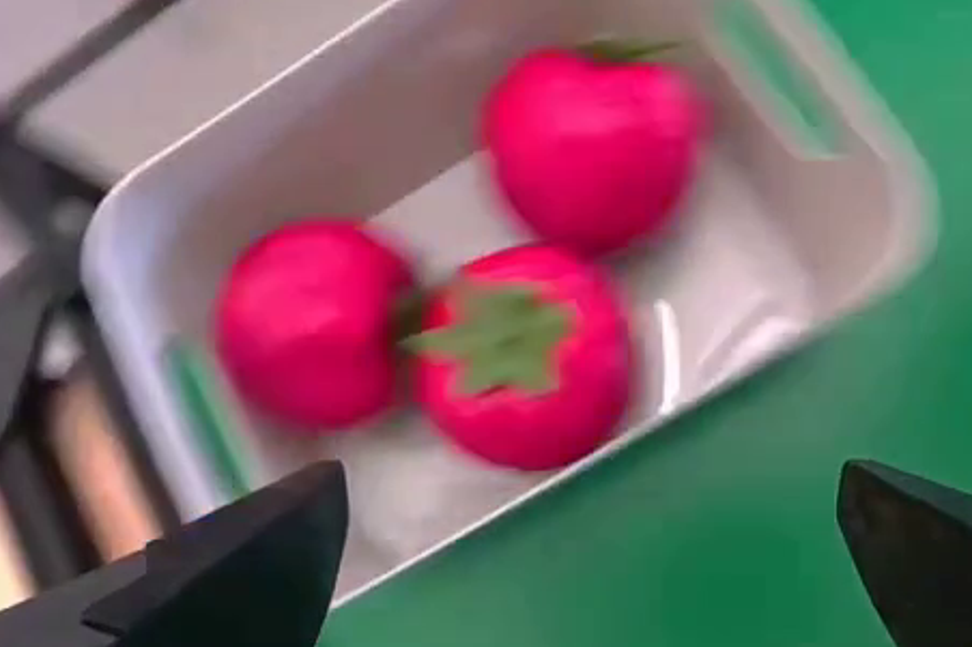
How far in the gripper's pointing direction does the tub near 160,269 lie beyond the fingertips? 11.5 centimetres.
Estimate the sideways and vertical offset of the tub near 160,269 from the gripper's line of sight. Left: 12.4 centimetres, up: 1.5 centimetres.
